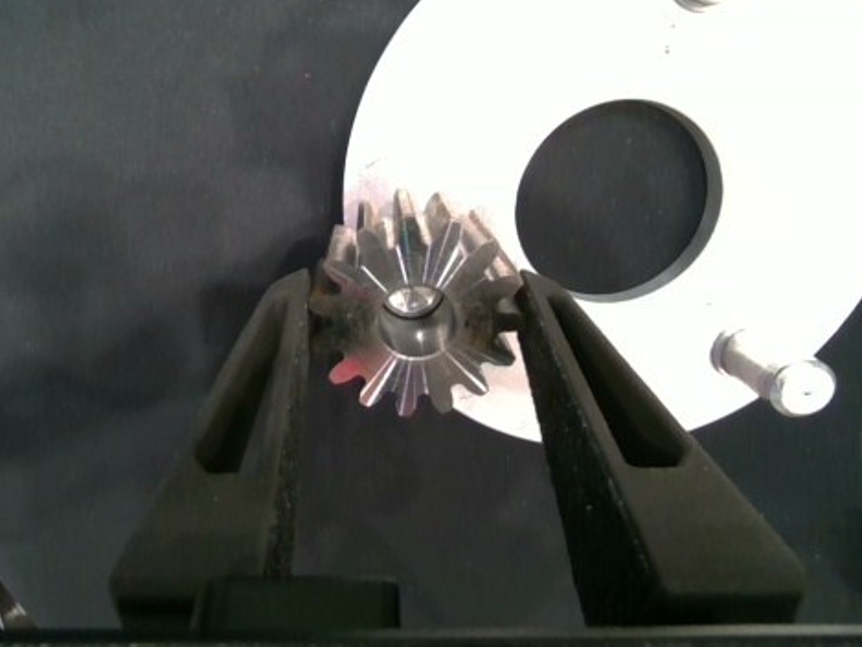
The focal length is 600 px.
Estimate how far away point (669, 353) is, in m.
0.159
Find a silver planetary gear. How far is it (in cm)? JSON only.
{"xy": [419, 278], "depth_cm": 11.3}
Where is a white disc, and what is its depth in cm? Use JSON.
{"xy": [776, 68], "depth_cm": 13.6}
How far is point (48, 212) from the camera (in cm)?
16.4
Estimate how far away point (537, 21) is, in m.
0.135
